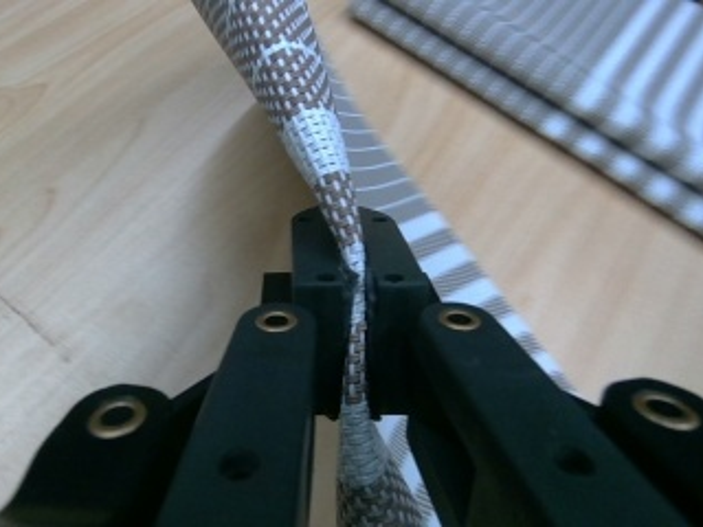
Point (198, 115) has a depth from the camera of 0.279 m.
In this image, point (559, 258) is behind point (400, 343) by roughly 0.187 m.
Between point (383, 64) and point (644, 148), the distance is 0.165 m.
